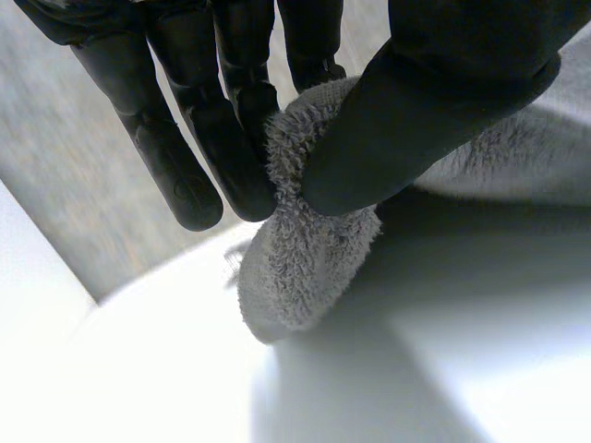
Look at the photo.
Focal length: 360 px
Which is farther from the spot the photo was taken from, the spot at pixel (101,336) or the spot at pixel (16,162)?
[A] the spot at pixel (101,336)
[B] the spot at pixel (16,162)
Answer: B
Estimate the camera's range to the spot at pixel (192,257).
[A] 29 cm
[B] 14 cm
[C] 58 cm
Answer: C
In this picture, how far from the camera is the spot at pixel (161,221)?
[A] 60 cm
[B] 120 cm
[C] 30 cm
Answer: A
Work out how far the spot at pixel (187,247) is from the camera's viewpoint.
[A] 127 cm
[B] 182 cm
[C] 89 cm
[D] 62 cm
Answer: D
